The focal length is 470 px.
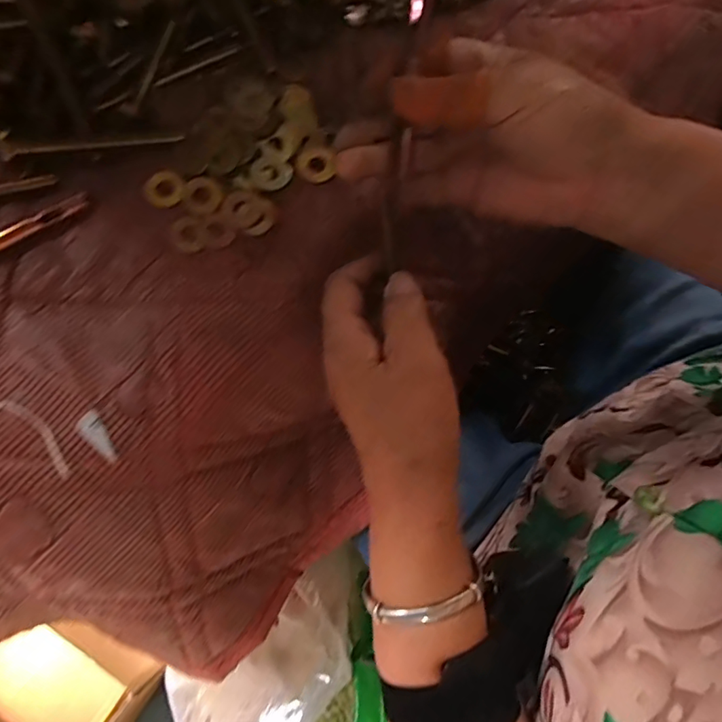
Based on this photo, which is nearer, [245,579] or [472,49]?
[472,49]

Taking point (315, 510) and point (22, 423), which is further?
point (315, 510)

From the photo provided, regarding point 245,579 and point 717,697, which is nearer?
point 717,697

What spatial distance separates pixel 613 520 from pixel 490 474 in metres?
0.121

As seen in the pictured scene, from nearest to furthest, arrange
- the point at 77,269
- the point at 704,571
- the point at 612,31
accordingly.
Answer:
the point at 704,571, the point at 77,269, the point at 612,31

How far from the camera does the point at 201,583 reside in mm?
310

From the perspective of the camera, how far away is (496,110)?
203 millimetres

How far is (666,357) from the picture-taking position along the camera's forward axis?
38.6 centimetres

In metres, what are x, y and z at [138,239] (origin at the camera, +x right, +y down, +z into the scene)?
(-0.133, -0.073, 0.283)

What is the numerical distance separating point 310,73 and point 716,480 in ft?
1.068

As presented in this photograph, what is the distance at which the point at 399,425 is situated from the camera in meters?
0.202

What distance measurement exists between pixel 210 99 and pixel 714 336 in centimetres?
39.9

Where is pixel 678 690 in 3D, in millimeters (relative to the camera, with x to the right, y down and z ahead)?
(107, 111, 159)

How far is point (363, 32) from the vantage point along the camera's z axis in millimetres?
323

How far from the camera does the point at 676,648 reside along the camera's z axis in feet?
0.547

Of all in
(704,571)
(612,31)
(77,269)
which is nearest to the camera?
(704,571)

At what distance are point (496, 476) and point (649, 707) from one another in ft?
0.656

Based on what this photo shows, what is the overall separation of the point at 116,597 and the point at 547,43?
1.499 feet

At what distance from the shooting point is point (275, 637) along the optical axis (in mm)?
487

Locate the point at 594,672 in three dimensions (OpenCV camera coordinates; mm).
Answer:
(90, 120, 182)

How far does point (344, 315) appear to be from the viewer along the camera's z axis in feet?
0.751

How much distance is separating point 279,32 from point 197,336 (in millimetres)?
214

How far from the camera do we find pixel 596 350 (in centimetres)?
41.6
